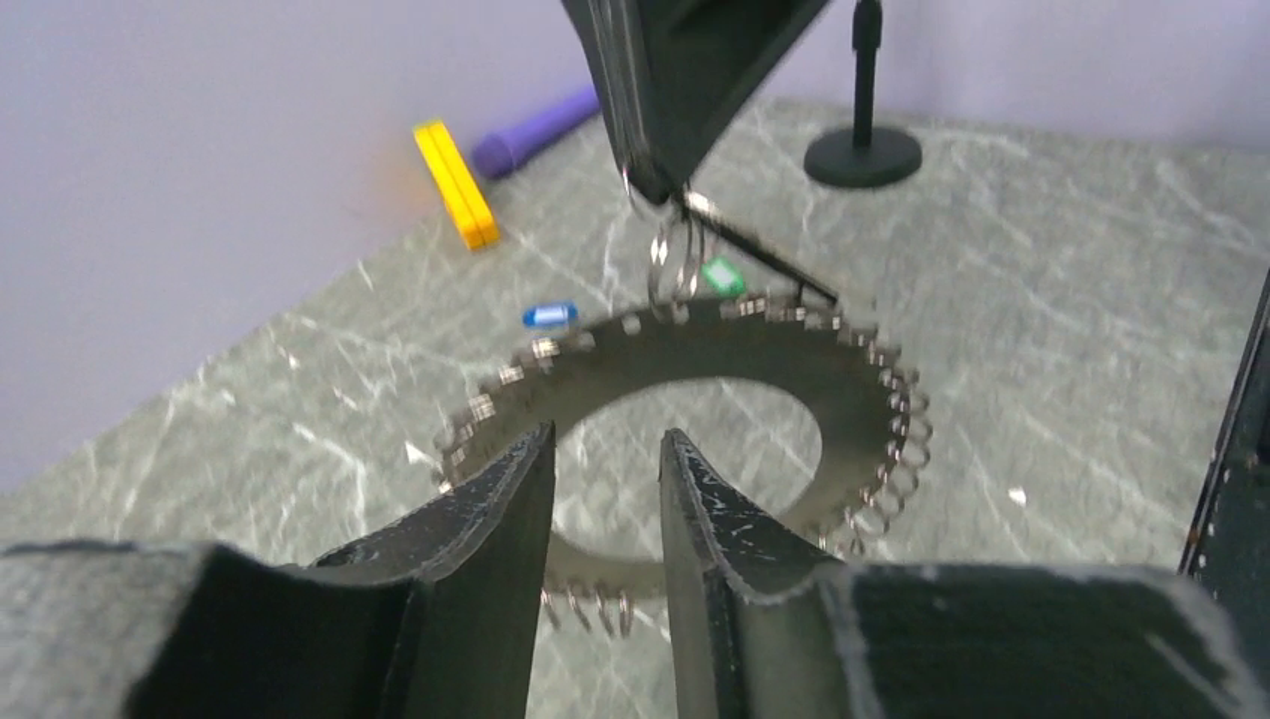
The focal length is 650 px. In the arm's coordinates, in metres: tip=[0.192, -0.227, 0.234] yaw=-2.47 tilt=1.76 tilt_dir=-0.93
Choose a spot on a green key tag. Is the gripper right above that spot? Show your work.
Green key tag: at (721, 273)
Going straight down, the gripper lands: below the image
Gap right in the image ≈ 0.039 m
Gap up in the image ≈ 0.364 m
Image right, in the arm's axes = (cos(yaw), sin(yaw)) = (cos(-2.47), sin(-2.47)) = (-0.783, -0.622)
Image up, in the arm's axes = (-sin(yaw), cos(yaw)) = (0.622, -0.783)
Move = gap right × image right + gap up × image up = 0.039 × (-0.783, -0.622) + 0.364 × (0.622, -0.783) = (0.196, -0.309) m
Goal = tip + move = (0.192, -0.227) + (0.196, -0.309) = (0.388, -0.536) m
Length of the move = √(0.196² + (-0.309)²) = 0.366 m
Lined up (within 0.02 m)? 0.366 ≥ 0.02, so no
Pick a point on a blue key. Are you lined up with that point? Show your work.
Blue key: at (557, 313)
Going straight down, the gripper lands: below the image
Gap right in the image ≈ -0.100 m
Gap up in the image ≈ 0.340 m
Image right, in the arm's axes = (cos(yaw), sin(yaw)) = (cos(-2.47), sin(-2.47)) = (-0.783, -0.622)
Image up, in the arm's axes = (-sin(yaw), cos(yaw)) = (0.622, -0.783)
Move = gap right × image right + gap up × image up = -0.100 × (-0.783, -0.622) + 0.340 × (0.622, -0.783) = (0.290, -0.204) m
Goal = tip + move = (0.192, -0.227) + (0.290, -0.204) = (0.482, -0.431) m
Length of the move = √(0.290² + (-0.204)²) = 0.355 m
Lined up (within 0.02 m)? 0.355 ≥ 0.02, so no
